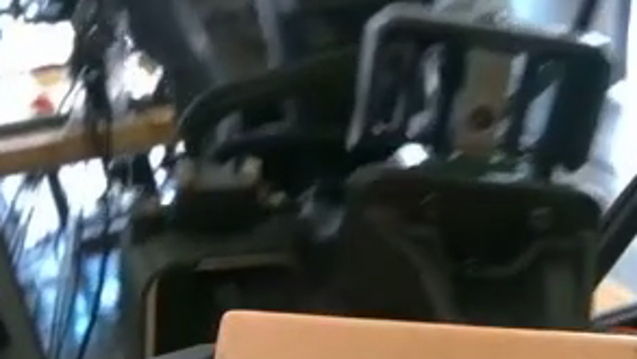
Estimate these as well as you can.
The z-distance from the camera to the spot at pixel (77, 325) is 90.5 in.
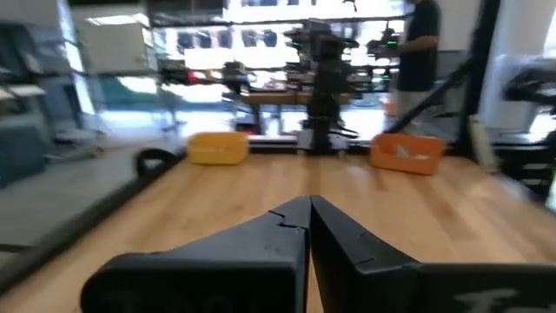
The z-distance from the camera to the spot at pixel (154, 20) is 148.4 in.
